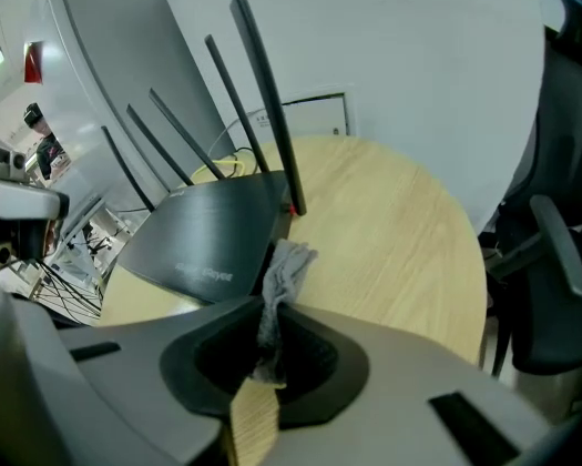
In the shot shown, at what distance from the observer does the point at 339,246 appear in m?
0.17

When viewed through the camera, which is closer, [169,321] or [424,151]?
[169,321]

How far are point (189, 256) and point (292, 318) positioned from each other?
12.3cm

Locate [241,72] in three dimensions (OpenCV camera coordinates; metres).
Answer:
(-0.128, -0.440, 0.327)

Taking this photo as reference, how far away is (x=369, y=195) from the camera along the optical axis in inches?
8.21

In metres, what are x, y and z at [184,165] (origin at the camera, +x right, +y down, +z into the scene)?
(-0.373, -0.231, 0.488)

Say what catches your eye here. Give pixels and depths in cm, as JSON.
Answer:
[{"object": "grey cloth", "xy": [289, 264], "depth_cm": 12.3}]

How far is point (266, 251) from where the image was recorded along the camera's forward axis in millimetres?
138

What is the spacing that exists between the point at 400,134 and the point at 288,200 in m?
0.38

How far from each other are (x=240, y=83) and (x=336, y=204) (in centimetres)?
45.8

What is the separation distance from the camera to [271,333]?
10.4 cm

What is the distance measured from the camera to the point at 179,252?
0.16 meters

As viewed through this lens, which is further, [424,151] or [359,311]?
[424,151]

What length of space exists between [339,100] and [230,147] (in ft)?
2.03

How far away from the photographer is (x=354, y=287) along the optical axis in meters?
0.15

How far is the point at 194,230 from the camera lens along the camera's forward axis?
0.18 metres

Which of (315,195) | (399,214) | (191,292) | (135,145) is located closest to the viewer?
(191,292)

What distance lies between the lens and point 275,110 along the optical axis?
4.17 inches
